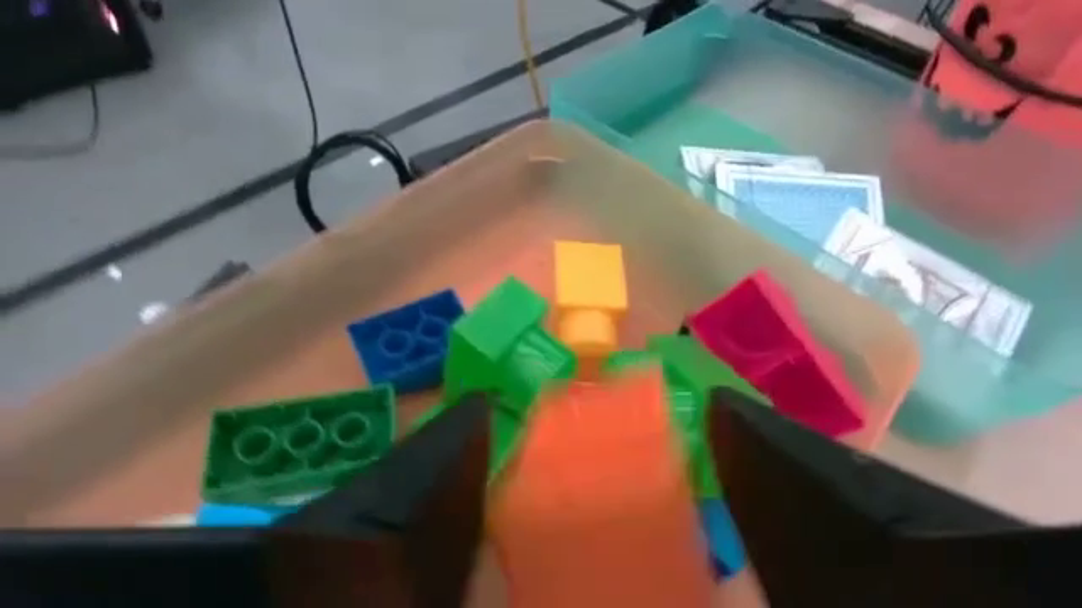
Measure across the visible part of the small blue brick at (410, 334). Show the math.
Real span ~ 3.5 cm
Endpoints: (400, 305), (429, 386)
Apparent span = sqrt((429 - 400)**2 + (386 - 305)**2) = 86 px
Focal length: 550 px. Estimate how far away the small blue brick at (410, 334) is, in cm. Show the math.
Distance from the camera = focal length * real span / apparent span = 550 * 3.5 / 86 = 22.4 cm
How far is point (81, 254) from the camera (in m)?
1.280
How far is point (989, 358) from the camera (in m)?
0.203
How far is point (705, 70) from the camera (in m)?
0.387
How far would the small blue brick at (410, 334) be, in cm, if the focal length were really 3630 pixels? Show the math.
Distance from the camera = focal length * real span / apparent span = 3630 * 3.5 / 86 = 147.7 cm
